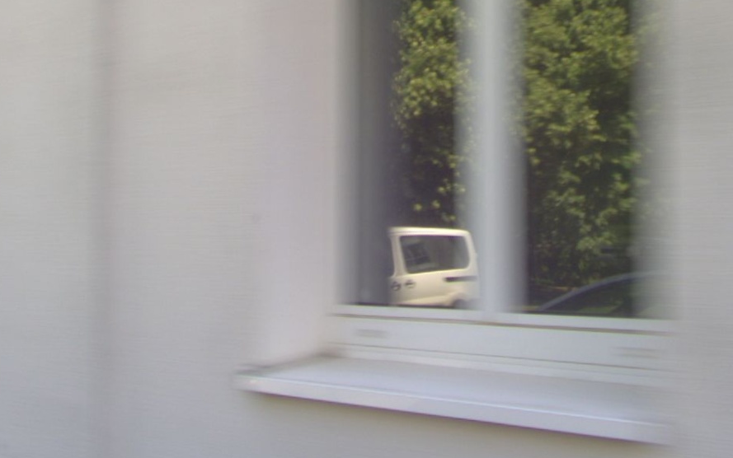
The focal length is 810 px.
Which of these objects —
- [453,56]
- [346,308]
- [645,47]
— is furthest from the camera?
[453,56]

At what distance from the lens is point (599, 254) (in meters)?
6.59

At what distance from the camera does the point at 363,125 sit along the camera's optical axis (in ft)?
9.12

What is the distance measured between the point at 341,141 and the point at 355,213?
0.24 meters

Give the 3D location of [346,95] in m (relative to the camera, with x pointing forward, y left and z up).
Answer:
(2.72, 0.06, 0.43)

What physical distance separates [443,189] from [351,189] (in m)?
4.69

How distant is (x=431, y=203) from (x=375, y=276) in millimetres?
4159

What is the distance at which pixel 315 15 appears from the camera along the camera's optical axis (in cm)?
264

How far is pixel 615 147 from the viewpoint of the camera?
6.54 meters

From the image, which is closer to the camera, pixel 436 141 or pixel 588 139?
pixel 588 139

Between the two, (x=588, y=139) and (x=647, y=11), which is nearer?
(x=647, y=11)

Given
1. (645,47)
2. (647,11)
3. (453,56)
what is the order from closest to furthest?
(647,11) → (645,47) → (453,56)

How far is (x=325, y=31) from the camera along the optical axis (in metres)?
2.67

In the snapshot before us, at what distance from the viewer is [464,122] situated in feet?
25.3

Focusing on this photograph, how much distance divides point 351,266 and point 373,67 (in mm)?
741

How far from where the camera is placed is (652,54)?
680cm

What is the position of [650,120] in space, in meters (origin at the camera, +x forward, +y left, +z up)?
(6.39, -2.22, 0.82)

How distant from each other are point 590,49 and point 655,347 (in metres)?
3.22

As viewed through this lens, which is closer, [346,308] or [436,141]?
[346,308]

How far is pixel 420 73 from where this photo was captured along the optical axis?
6991 mm

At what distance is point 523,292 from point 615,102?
4.59 meters

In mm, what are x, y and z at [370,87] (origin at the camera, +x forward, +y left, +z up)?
(3002, -16, 506)

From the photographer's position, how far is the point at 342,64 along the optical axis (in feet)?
8.96
